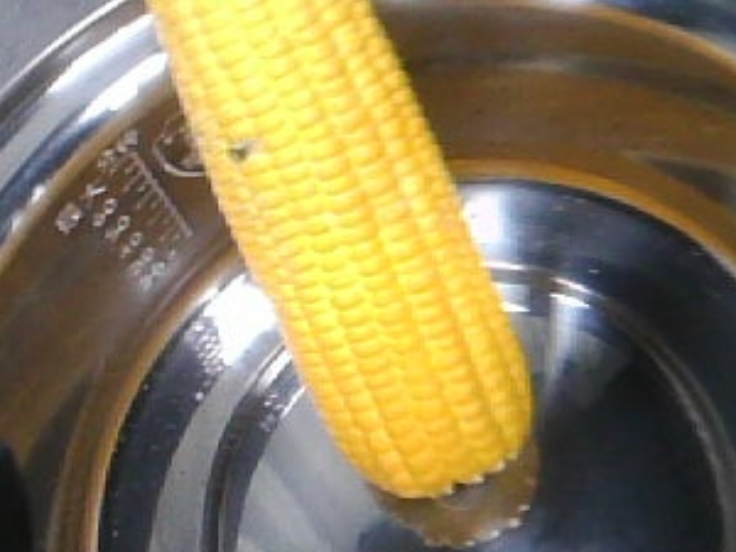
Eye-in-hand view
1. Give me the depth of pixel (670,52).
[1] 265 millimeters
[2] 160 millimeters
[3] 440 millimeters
[1]
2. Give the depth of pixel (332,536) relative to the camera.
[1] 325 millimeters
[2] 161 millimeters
[1]
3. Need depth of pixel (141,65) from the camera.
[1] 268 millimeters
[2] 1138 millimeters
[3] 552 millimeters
[1]
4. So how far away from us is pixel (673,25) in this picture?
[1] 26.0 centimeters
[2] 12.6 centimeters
[1]
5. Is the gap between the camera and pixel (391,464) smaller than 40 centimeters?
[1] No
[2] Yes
[2]
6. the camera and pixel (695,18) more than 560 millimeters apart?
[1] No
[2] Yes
[1]
